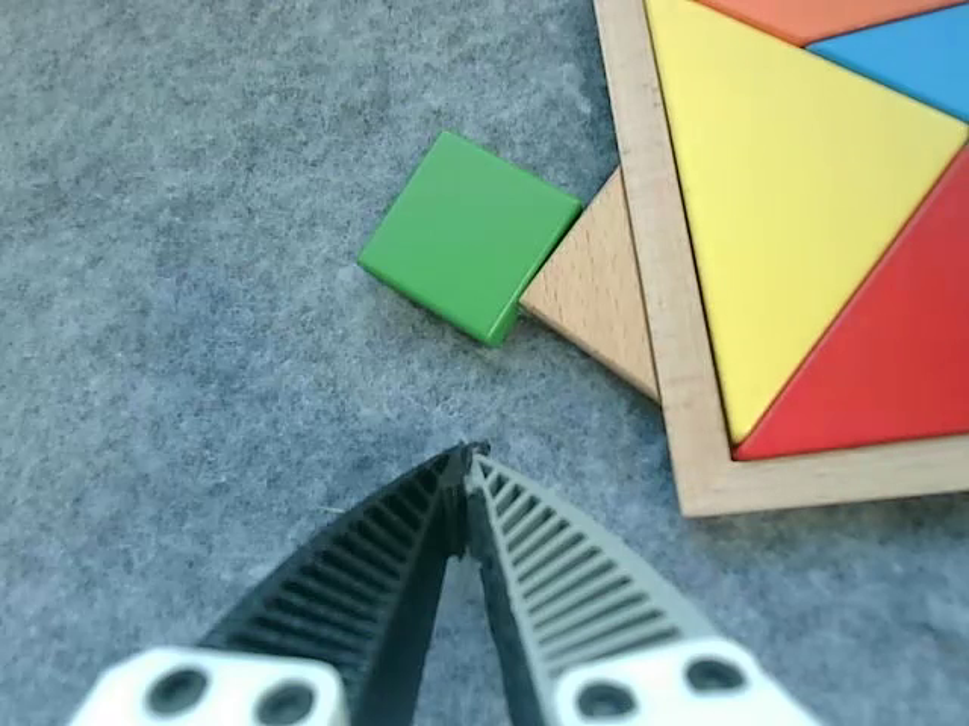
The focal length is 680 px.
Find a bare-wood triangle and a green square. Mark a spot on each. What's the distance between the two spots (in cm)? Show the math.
Bare-wood triangle: pixel (603, 289), depth ≈ 13.8 cm
Green square: pixel (474, 235), depth ≈ 14.5 cm
Difference across the image ≈ 2.9 cm
Depth difference = 14.5 - 13.8 = 0.7 cm
Straight-line distance = √(difference across the image² + depth difference²) = √(2.9² + 0.7²) = 3.0 cm
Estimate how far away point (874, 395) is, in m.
0.119
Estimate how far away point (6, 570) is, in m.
0.175
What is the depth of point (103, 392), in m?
0.176
